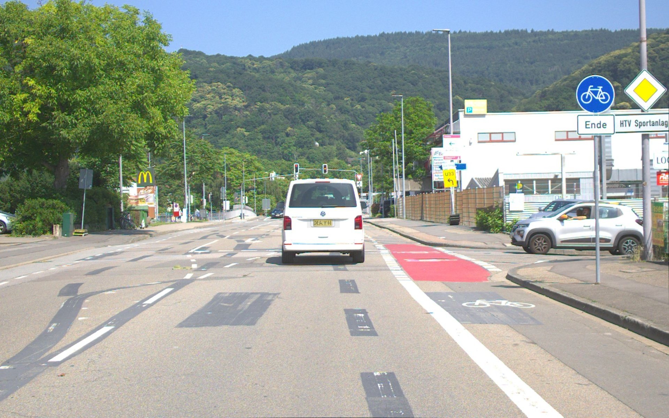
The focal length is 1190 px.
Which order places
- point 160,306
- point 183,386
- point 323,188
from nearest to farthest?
point 183,386 < point 160,306 < point 323,188

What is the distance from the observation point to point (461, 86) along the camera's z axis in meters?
56.3

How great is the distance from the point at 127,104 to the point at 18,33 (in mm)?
6339

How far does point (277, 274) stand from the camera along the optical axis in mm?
24712

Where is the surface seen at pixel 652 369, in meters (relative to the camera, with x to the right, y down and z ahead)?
(2.95, 1.51, 11.00)

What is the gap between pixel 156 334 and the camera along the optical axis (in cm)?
1370

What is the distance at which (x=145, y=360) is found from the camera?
1151cm

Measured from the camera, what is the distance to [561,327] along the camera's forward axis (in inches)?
568

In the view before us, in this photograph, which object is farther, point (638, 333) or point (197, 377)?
point (638, 333)

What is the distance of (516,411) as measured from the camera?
864cm

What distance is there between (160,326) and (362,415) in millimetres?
6473

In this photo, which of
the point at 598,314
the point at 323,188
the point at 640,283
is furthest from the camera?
the point at 323,188

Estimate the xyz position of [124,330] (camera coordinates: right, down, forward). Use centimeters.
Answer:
(-246, 148, 1419)

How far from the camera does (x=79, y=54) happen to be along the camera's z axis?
176 feet

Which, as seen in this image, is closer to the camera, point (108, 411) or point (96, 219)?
point (108, 411)

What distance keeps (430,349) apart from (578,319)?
3.81 meters

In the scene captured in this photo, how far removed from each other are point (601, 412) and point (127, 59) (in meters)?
47.6

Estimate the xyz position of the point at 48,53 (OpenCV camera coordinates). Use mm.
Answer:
(-12764, -6773, 53676)

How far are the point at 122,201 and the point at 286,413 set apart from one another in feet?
196

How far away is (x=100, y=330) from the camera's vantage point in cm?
1423

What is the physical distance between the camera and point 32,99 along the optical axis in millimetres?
54263

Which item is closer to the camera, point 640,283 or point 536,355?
point 536,355

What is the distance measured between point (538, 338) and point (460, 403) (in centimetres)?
444
